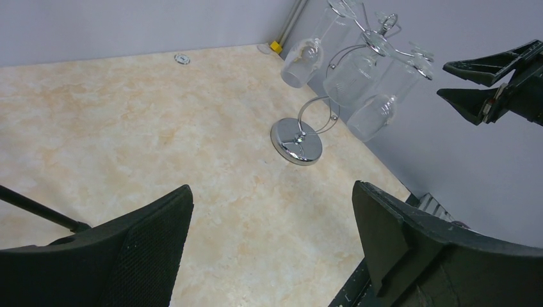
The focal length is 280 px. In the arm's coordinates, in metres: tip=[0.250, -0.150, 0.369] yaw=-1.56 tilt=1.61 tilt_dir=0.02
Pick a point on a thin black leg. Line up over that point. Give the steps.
Thin black leg: at (64, 222)
Going straight down, the gripper lands: below the image
Gap right in the image ≈ -0.176 m
Gap up in the image ≈ 0.093 m
Image right, in the arm's axes = (cos(yaw), sin(yaw)) = (cos(-1.56), sin(-1.56)) = (0.011, -1.000)
Image up, in the arm's axes = (-sin(yaw), cos(yaw)) = (1.000, 0.011)
Move = gap right · image right + gap up · image up = -0.176 · (0.011, -1.000) + 0.093 · (1.000, 0.011) = (0.091, 0.177) m
Target = tip + move = (0.250, -0.150) + (0.091, 0.177) = (0.341, 0.027) m
Length of the move = √(0.091² + 0.177²) = 0.199 m
Lined up already (within 0.02 m)? 0.199 ≥ 0.02, so no
